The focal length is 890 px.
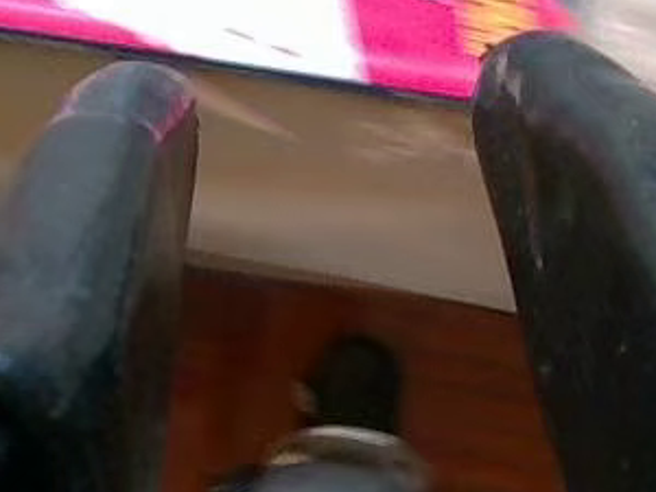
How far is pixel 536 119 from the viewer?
8.0cm

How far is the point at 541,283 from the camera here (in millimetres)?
82

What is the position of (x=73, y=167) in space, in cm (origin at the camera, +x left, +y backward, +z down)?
(2.0, -6.7, -0.6)

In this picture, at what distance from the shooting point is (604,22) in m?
0.208

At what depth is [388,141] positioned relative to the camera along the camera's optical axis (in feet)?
0.758

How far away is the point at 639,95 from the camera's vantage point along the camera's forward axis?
0.249ft

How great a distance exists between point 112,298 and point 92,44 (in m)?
0.168

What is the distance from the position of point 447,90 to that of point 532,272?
133mm

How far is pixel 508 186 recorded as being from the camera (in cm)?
9.2

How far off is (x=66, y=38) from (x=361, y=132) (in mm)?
78

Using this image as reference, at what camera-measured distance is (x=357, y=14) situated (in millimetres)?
209

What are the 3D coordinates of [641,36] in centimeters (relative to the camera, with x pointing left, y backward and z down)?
(-7.5, -20.9, -5.1)

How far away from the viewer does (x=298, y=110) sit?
227 mm

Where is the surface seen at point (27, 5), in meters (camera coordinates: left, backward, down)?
(0.074, -0.210, -0.059)

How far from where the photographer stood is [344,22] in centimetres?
21.0

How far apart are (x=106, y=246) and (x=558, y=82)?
4.4cm
